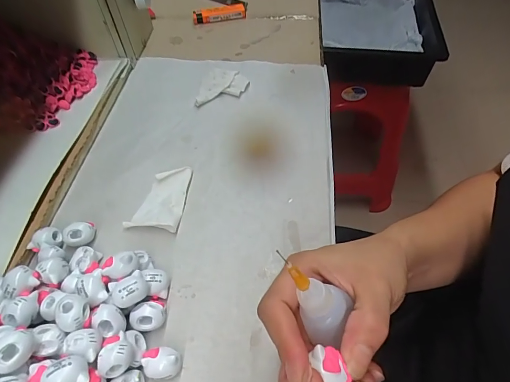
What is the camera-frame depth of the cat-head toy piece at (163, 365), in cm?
24.7
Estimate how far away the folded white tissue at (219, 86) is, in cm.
43.3
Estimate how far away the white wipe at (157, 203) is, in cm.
33.8
